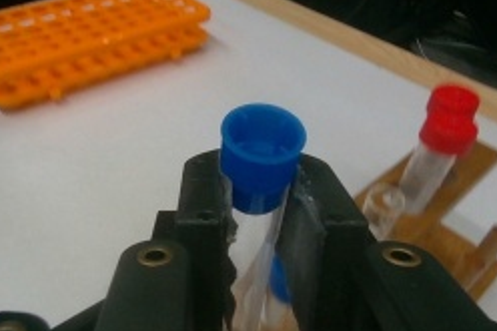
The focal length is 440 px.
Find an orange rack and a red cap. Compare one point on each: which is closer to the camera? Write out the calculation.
Orange rack: pixel (47, 47), depth: about 40.8 cm
Red cap: pixel (447, 131), depth: about 17.8 cm
Comparison: 17.8 < 40.8
Closer to the camera: red cap
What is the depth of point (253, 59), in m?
0.487
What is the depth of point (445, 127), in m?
0.180
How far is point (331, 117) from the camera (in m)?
0.407
